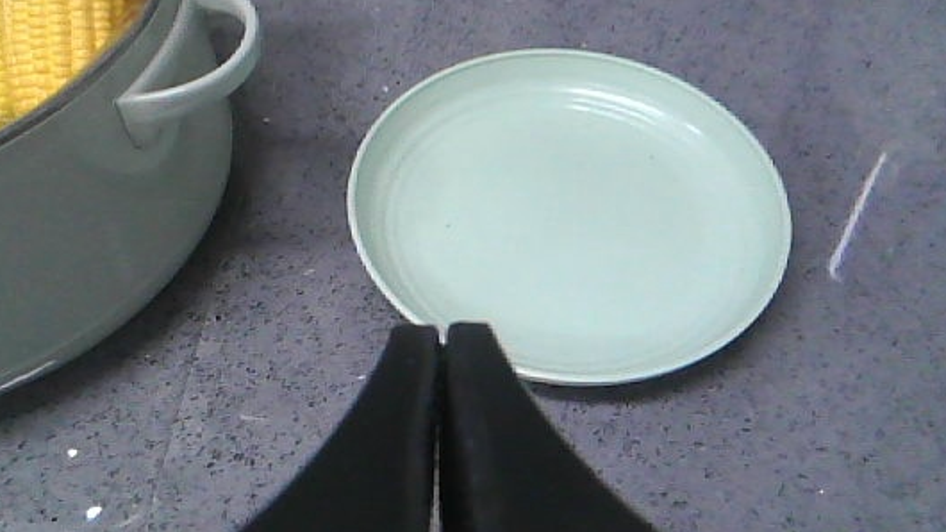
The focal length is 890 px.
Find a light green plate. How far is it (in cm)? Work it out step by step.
Location: (573, 200)
Endpoints: (381, 118), (761, 308)
Size in the image = √((761 - 381)² + (308 - 118)²) = 425 px
True size ≈ 19.1 cm
Depth = focal length · true size / size in the image = 890 · 19.1 / 425 = 40.0 cm
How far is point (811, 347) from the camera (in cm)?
37.4
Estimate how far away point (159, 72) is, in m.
0.32
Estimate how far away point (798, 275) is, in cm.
39.8
